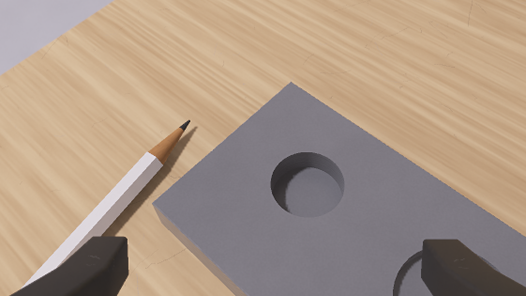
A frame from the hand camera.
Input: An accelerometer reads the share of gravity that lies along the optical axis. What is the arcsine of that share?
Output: 57 deg
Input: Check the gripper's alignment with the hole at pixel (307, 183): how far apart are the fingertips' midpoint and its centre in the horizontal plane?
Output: 45 mm
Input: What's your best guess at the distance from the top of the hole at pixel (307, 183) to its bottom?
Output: 12 mm
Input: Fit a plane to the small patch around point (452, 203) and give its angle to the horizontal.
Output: 0 deg
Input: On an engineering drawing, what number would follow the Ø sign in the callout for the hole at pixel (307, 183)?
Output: 28 mm
